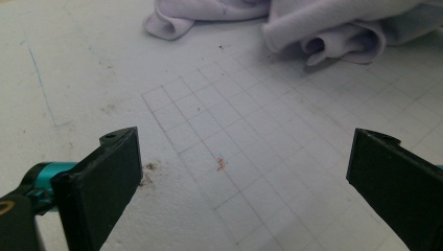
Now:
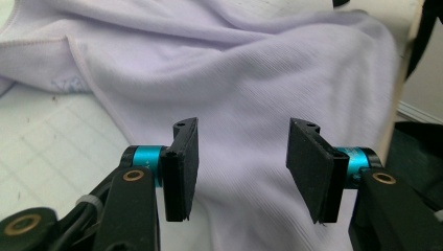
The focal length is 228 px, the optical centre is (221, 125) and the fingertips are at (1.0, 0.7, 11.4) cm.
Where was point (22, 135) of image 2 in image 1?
[198, 68]
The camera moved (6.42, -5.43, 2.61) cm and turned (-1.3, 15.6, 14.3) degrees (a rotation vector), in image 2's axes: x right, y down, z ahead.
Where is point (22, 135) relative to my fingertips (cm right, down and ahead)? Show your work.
In image 1: (198, 68)
Lens distortion: small
Corrected for the turn = (198, 68) rotated by (1.3, -15.6, -14.3) degrees = (116, 74)
Parallax in x = 116 - 22 = 94 px
Pixels from centre = 116 - 221 = -105 px
Depth = (focal length × move right - pixels from centre × move ahead) / parallax = (228 × 6.42 - (-105) × 2.61) / 94 = (1463.76 - (-274.05)) / 94 = 1737.81 / 94 = 18.5 cm
Right of the camera ≈ -16.4 cm
Down from the camera ≈ 0.8 cm
Offset = (right, down, depth) - fingertips = (-16.4, 0.8, 18.5) - (1.0, 0.7, 11.4) = (-17.4, 0.1, 7.1) cm
Would the fingertips close on that exact spot? no
